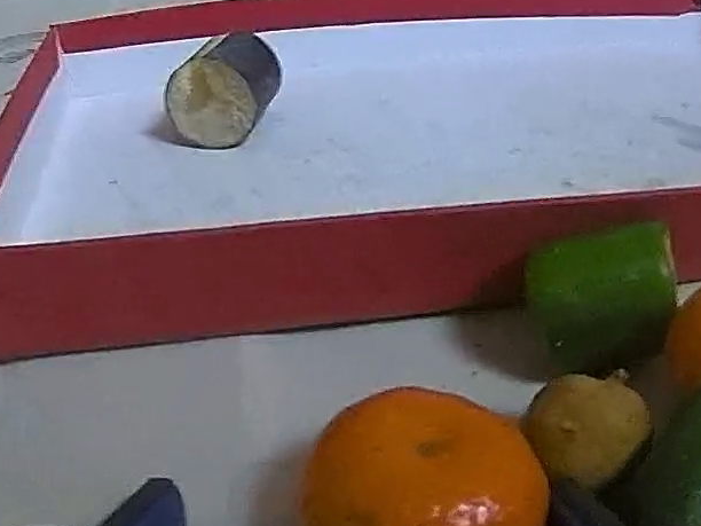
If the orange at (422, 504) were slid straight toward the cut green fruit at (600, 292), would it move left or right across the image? right
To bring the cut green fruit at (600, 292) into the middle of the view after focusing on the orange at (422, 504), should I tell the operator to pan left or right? right
